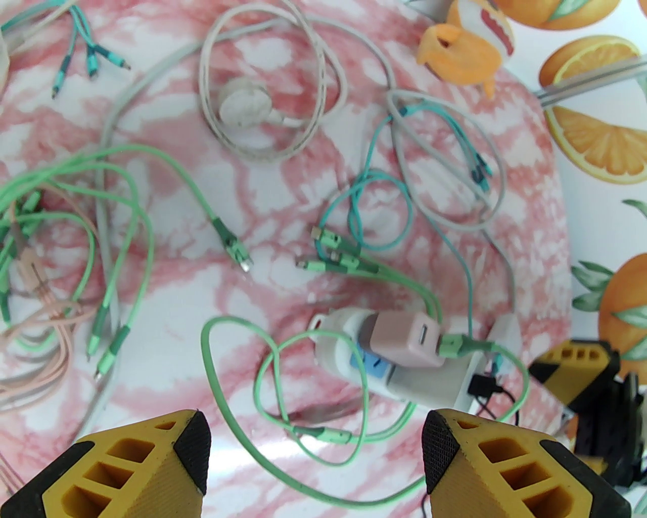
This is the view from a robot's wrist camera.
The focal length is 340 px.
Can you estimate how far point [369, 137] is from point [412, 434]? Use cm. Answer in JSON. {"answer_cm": 27.5}
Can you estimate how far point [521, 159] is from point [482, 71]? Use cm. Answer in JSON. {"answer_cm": 17.6}
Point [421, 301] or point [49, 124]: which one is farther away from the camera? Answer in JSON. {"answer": "point [421, 301]"}
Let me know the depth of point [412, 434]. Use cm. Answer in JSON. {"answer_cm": 28.1}
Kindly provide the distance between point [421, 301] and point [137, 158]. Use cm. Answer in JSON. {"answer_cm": 25.6}
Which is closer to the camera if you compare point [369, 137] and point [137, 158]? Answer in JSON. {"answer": "point [137, 158]"}
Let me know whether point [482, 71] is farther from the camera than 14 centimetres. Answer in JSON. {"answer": true}
